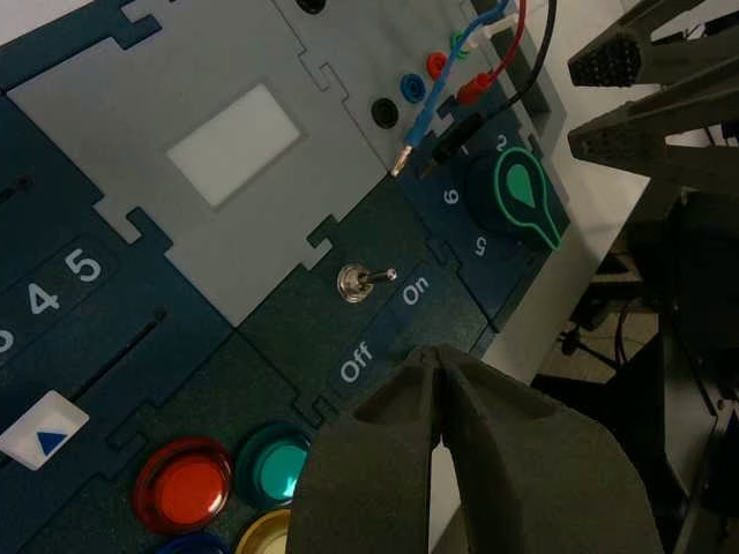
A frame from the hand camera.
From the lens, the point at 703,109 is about 141 millimetres away.
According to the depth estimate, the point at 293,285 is 203 millimetres from the camera.
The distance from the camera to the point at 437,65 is 249 millimetres.
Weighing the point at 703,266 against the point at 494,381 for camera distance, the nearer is the point at 494,381.
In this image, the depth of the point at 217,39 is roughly 188 millimetres.
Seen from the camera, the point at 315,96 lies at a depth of 211 millimetres.
